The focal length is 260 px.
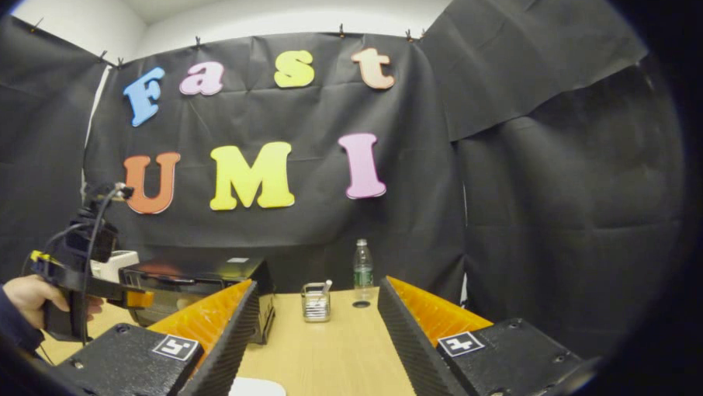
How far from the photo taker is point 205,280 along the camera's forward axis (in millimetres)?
433

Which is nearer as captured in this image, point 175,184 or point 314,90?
point 175,184

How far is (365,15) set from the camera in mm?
1343

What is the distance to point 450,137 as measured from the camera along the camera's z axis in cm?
108.0

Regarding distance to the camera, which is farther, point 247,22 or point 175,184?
point 247,22

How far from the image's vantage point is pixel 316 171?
39.54 inches

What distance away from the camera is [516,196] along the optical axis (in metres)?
0.750

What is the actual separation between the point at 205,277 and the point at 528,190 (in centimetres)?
97.2

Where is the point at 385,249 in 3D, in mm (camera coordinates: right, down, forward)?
(145, 244, 1015)

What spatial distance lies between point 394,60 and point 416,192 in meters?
0.797

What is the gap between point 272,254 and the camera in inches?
36.74

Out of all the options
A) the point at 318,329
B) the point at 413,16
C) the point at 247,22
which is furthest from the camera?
the point at 413,16

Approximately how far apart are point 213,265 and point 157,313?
223mm

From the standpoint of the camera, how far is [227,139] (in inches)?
37.58

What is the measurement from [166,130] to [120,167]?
0.322 m

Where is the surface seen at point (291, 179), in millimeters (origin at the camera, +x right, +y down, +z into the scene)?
(-243, -83, 985)

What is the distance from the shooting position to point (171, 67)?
89.5cm

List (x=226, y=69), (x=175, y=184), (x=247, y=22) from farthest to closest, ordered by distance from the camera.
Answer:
1. (x=247, y=22)
2. (x=226, y=69)
3. (x=175, y=184)

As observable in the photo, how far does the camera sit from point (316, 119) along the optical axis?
40.76 inches

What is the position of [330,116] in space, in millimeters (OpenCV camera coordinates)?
(-83, -404, 1039)

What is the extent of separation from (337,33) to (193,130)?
98.7 centimetres

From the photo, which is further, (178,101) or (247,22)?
(247,22)

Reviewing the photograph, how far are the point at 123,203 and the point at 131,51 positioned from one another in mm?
1789
